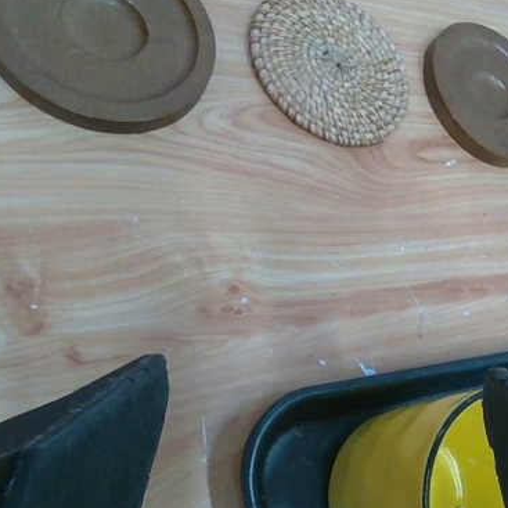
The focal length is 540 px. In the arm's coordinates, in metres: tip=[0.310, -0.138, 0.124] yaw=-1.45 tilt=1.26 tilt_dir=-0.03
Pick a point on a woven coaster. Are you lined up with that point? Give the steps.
Woven coaster: pixel (327, 62)
Spot straight below the gripper: (216, 422)
Offset right in the image ≈ 0.043 m
Offset up in the image ≈ 0.215 m
Image right, in the arm's axes = (cos(yaw), sin(yaw)) = (cos(-1.45), sin(-1.45)) = (0.121, -0.993)
Image up, in the arm's axes = (-sin(yaw), cos(yaw)) = (0.993, 0.121)
Move = offset right × image right + offset up × image up = 0.043 × (0.121, -0.993) + 0.215 × (0.993, 0.121) = (0.219, -0.017) m
New position = tip + move = (0.310, -0.138) + (0.219, -0.017) = (0.529, -0.155) m
Distance to move = √(0.219² + (-0.017)²) = 0.220 m
Lined up (within 0.02 m)? 0.220 ≥ 0.02, so no
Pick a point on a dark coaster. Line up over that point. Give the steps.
Dark coaster: pixel (110, 49)
Spot straight below the gripper: (216, 422)
Offset right in the image ≈ -0.075 m
Offset up in the image ≈ 0.173 m
Image right, in the arm's axes = (cos(yaw), sin(yaw)) = (cos(-1.45), sin(-1.45)) = (0.121, -0.993)
Image up, in the arm's axes = (-sin(yaw), cos(yaw)) = (0.993, 0.121)
Move = offset right × image right + offset up × image up = -0.075 × (0.121, -0.993) + 0.173 × (0.993, 0.121) = (0.163, 0.095) m
New position = tip + move = (0.310, -0.138) + (0.163, 0.095) = (0.473, -0.043) m
Distance to move = √(0.163² + 0.095²) = 0.189 m
Lined up to begin with (within 0.02 m)? 0.189 ≥ 0.02, so no
